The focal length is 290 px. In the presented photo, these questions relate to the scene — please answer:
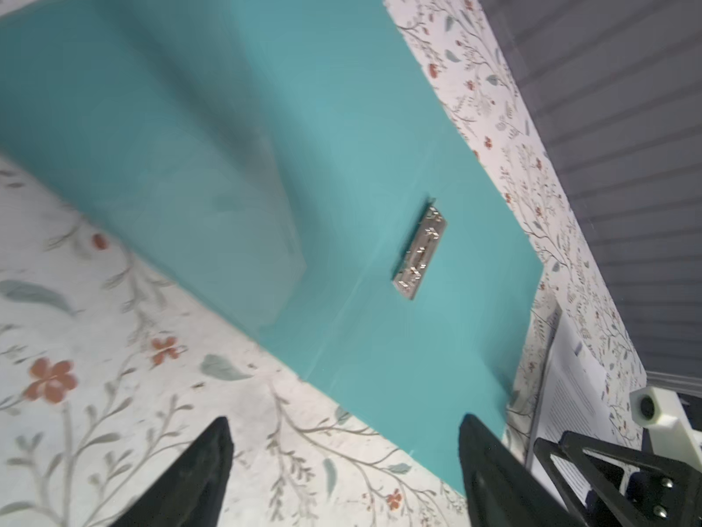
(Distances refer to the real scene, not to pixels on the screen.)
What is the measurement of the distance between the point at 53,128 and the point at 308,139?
0.144 metres

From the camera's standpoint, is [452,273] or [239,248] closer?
[239,248]

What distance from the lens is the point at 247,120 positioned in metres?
0.201

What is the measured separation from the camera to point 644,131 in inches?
17.84

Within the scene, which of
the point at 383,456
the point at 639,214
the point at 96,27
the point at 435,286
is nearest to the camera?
the point at 96,27

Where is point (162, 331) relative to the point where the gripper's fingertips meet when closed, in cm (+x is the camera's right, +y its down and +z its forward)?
(-10.2, -1.6, 6.8)

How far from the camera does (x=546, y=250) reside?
44.7 cm

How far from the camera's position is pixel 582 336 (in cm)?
49.3

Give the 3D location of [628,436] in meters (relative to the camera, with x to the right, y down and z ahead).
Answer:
(0.520, 0.304, 0.565)

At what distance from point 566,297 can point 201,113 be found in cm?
53.8

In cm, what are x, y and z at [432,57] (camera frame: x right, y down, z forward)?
(9.0, -21.2, 32.9)

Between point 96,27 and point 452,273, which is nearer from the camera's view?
point 96,27

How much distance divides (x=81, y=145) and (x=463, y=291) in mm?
321

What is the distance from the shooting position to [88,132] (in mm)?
151

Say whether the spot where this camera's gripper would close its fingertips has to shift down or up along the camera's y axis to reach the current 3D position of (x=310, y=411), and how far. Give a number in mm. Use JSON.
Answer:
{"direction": "down", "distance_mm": 46}

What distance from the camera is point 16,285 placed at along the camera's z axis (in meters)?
0.131

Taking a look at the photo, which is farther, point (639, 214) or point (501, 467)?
point (639, 214)

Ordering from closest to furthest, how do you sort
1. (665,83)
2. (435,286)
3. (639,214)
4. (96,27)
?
(96,27)
(435,286)
(665,83)
(639,214)

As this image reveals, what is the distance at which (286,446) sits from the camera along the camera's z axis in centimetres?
19.5

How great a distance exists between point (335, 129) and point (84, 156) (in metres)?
0.164

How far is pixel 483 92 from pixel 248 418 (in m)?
0.429

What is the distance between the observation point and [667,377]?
2.387 ft

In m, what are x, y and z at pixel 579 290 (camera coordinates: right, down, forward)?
(0.382, 0.043, 0.503)

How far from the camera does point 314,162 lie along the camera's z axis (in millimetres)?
229

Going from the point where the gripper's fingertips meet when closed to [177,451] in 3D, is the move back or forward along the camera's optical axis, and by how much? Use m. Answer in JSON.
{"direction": "forward", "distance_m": 0.067}

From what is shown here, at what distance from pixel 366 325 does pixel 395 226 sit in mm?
89

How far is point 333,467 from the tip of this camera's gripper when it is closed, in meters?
0.149
